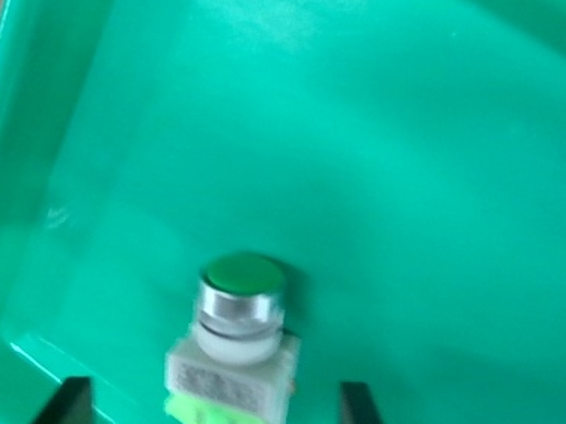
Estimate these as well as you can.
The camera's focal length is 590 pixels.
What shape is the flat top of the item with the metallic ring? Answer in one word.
Round
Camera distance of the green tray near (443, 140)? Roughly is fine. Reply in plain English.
The camera is 17 cm from the green tray near (443, 140).
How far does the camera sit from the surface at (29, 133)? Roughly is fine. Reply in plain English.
Roughly 19 cm.
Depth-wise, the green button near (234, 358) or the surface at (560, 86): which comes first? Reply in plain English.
It's the surface at (560, 86).
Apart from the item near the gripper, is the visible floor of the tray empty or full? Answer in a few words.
Mostly empty
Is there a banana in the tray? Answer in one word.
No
